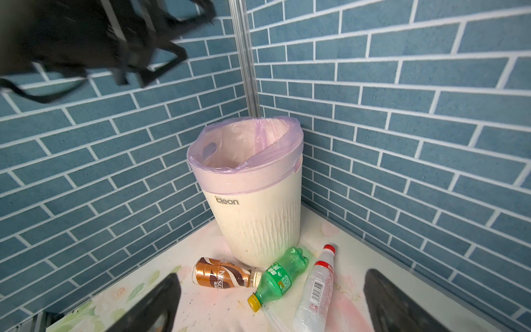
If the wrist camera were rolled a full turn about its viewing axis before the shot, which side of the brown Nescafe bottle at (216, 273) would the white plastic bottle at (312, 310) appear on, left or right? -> Right
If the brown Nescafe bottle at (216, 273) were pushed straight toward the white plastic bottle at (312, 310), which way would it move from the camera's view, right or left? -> Right
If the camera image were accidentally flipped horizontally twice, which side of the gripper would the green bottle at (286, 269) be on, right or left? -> Right
